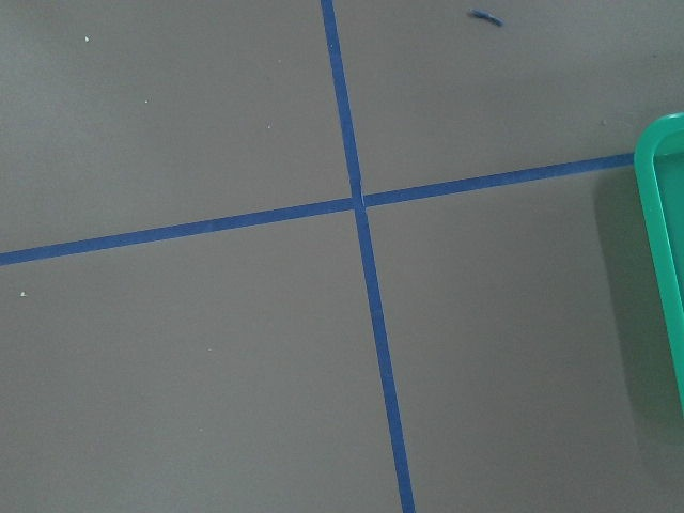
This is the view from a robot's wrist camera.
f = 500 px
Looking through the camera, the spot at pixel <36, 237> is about 42.6 cm away.
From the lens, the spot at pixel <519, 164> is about 41.4 cm away.
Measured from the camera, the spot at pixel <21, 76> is 43.6 cm away.
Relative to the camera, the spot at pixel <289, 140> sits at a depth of 42.5 cm.
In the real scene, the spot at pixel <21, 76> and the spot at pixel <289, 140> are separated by 24.6 cm, point to point.
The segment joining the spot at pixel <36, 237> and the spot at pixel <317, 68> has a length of 28.2 cm.
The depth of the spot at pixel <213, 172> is 42.5 cm.
